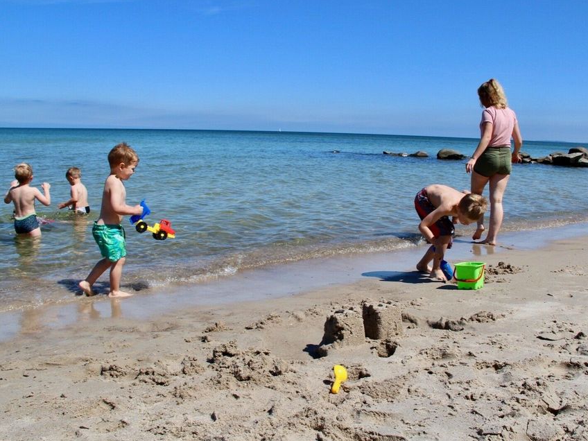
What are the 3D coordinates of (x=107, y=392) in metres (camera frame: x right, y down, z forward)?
(-0.99, 0.91, 2.86)

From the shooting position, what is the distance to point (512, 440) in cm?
227

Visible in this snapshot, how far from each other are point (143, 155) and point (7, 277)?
849 inches

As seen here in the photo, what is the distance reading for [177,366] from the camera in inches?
126

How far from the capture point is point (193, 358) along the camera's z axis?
3291mm

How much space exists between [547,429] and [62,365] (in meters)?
2.70

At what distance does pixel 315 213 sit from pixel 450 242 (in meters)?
4.14

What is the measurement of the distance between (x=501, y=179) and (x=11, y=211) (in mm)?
7890

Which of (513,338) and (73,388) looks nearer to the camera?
(73,388)

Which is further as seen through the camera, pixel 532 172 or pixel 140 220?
pixel 532 172

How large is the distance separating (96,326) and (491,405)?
9.66 feet

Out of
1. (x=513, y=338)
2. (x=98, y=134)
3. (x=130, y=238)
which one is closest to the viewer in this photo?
(x=513, y=338)

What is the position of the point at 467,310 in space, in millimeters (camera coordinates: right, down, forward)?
(1361, 706, 4203)

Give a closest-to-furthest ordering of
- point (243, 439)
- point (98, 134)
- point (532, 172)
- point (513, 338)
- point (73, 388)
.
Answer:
point (243, 439) < point (73, 388) < point (513, 338) < point (532, 172) < point (98, 134)

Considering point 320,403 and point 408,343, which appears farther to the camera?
point 408,343

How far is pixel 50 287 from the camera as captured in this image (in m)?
5.19

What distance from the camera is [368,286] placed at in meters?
5.24

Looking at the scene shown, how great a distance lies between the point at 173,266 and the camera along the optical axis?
19.5 feet

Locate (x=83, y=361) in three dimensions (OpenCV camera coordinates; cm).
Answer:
(-130, 87, 332)

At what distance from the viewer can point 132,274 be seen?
5.64 m

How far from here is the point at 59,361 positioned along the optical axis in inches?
132

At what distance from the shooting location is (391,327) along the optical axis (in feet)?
11.6

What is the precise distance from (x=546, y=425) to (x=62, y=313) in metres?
3.74
